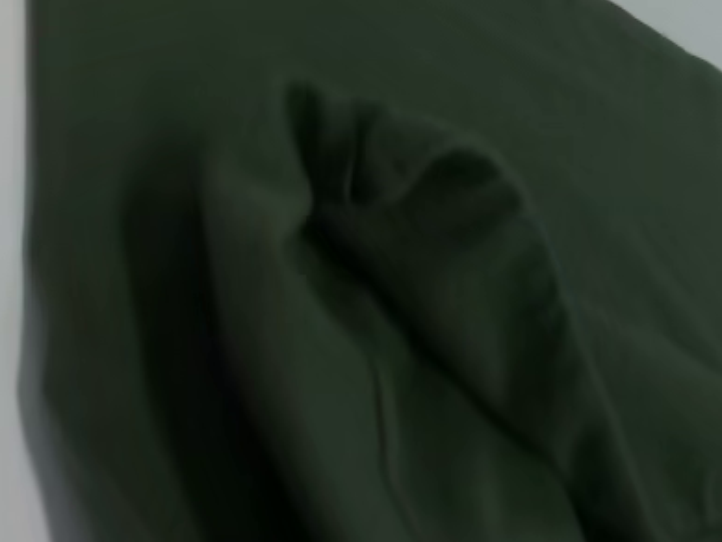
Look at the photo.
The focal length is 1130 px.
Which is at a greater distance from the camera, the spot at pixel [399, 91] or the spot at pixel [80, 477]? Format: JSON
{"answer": "spot at pixel [399, 91]"}
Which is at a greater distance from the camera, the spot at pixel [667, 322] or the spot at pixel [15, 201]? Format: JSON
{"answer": "spot at pixel [667, 322]"}
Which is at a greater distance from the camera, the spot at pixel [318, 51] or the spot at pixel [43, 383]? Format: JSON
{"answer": "spot at pixel [318, 51]"}
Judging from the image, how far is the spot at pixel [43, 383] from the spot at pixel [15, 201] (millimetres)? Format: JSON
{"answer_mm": 43}
